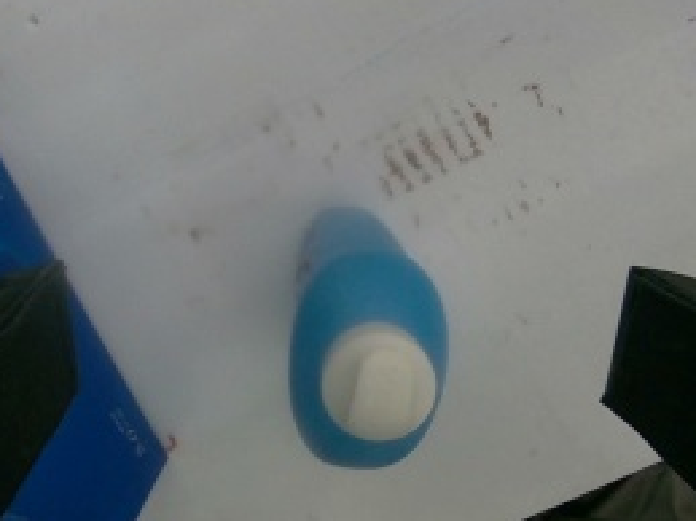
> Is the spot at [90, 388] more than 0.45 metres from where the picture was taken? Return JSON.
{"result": false}
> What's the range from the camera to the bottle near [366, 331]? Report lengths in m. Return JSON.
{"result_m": 0.170}
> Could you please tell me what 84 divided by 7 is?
It is 12
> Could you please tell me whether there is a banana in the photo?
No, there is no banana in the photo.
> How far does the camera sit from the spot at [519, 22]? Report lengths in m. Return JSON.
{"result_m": 0.336}
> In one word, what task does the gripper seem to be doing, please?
Grasping
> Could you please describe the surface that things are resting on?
Things are resting on a whitish surface with scattered dark marks and smudges.
